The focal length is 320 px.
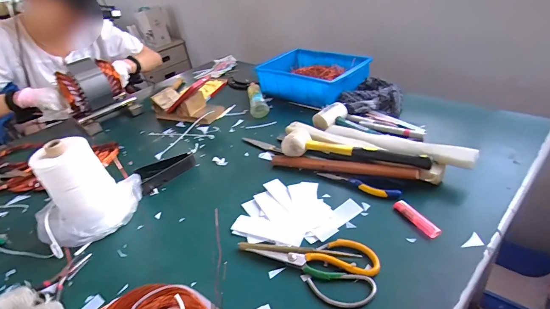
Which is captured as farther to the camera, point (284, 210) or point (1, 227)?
point (1, 227)

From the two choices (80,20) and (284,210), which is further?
(80,20)

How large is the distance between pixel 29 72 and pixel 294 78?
0.928 metres

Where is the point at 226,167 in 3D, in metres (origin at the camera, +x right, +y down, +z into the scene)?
(-0.107, 0.028, 0.705)

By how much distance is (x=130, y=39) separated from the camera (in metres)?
1.262

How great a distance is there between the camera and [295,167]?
2.147 ft

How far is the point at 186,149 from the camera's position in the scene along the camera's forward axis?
0.803m

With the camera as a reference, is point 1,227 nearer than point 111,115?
Yes

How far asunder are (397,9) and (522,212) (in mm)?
949

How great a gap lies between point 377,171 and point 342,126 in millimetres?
180

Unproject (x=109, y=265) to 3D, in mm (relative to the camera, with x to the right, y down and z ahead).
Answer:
(-267, 180, 517)

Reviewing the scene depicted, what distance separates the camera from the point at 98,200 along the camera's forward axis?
556 mm

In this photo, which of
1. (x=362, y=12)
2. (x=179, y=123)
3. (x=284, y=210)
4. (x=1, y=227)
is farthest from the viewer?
(x=362, y=12)

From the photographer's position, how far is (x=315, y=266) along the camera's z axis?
45.5 centimetres

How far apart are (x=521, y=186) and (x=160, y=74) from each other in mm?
2658

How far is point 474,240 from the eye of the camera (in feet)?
1.503

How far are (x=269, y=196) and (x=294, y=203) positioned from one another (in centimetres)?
5.0

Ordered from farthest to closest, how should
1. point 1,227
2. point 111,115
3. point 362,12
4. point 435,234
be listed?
point 362,12
point 111,115
point 1,227
point 435,234

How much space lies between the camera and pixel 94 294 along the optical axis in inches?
18.52

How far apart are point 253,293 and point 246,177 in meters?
0.268

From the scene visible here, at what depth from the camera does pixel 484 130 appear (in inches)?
31.15

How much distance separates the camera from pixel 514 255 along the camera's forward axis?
1199mm

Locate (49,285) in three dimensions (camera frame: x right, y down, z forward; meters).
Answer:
(-0.346, 0.202, 0.490)
